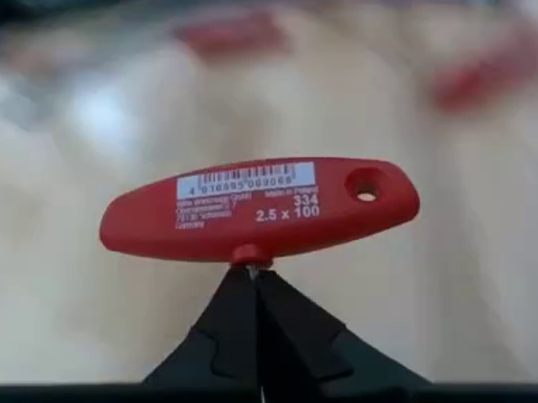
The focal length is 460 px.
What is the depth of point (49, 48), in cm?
50.9
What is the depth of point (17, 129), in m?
0.373
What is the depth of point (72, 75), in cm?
43.2
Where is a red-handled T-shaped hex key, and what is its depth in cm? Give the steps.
Location: (260, 209)
Edge pixels: (100, 229), (417, 194)
Apparent size = sqrt((417 - 100)**2 + (229 - 194)**2) = 319 px
True size ~ 7.5 cm
Distance = focal length * true size / apparent size = 460 * 7.5 / 319 = 10.8 cm
